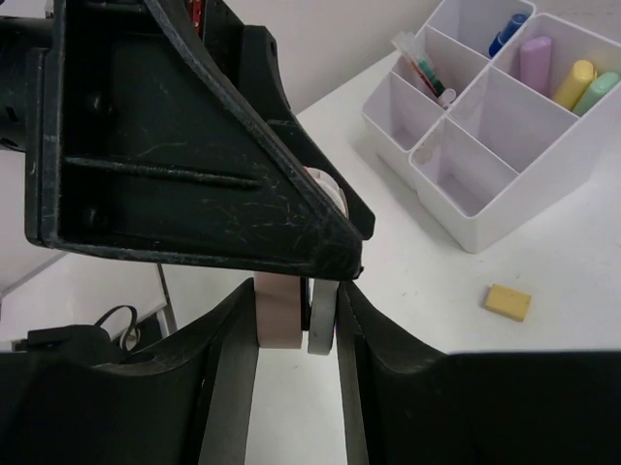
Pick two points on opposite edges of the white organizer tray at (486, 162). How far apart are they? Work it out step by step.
Physical size ≈ 18.5 cm
Edge pixels: (436, 68), (586, 179)
Size in the image = sqrt((586 - 436)^2 + (179 - 68)^2) = 187 px
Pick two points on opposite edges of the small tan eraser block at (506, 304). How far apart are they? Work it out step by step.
Physical size ≈ 2.5 cm
Edge pixels: (503, 315), (512, 289)
Size in the image = sqrt((512 - 503)^2 + (315 - 289)^2) = 28 px
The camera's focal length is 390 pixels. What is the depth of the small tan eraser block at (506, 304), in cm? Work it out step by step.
Distance from the camera = focal length * physical size / size in the image = 390 * 2.5 / 28 = 34.8 cm
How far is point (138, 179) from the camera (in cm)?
10.6
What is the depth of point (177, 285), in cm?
49.0
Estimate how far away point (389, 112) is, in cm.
44.7
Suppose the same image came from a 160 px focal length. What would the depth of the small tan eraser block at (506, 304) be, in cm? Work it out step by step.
Distance from the camera = focal length * physical size / size in the image = 160 * 2.5 / 28 = 14.3 cm
